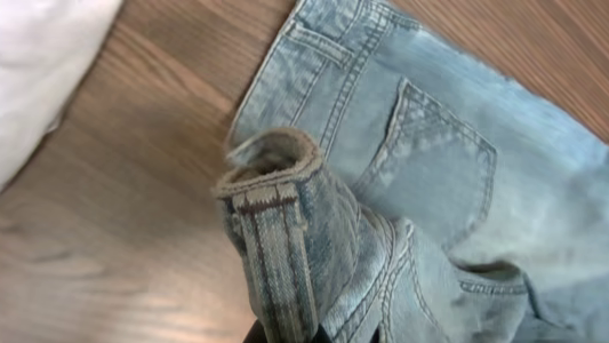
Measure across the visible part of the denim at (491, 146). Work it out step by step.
Real size ≈ 15.1 cm
Edge pixels: (436, 247), (523, 88)
Size in the image = √((523 - 436)² + (247 - 88)²) = 181 px
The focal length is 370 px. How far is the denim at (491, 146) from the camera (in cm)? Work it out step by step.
Depth = focal length × real size / size in the image = 370 × 15.1 / 181 = 30.9 cm
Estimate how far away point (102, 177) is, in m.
0.27
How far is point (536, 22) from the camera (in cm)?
29.5
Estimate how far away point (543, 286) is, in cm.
35.1
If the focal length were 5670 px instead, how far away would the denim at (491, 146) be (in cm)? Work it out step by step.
Depth = focal length × real size / size in the image = 5670 × 15.1 / 181 = 473.0 cm
